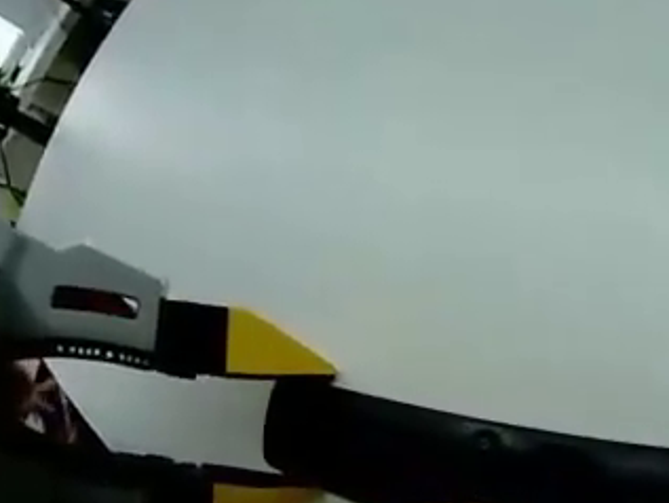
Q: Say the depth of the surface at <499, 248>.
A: ~146 millimeters
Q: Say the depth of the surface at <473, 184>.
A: ~159 millimeters
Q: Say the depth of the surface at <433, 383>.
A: ~144 millimeters
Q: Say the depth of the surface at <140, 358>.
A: ~126 millimeters
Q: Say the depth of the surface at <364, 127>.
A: ~200 millimeters
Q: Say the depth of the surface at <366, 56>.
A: ~217 millimeters
